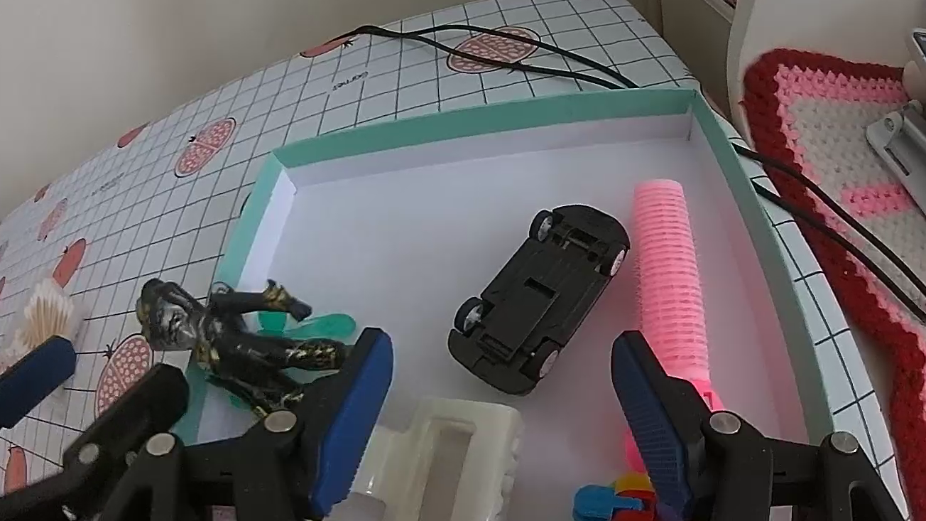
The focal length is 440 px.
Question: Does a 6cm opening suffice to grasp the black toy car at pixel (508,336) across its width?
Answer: yes

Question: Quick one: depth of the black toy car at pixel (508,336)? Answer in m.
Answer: 0.131m

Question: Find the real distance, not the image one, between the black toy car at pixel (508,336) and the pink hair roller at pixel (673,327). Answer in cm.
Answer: 5.2cm

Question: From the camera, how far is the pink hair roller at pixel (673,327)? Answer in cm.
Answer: 12.6cm

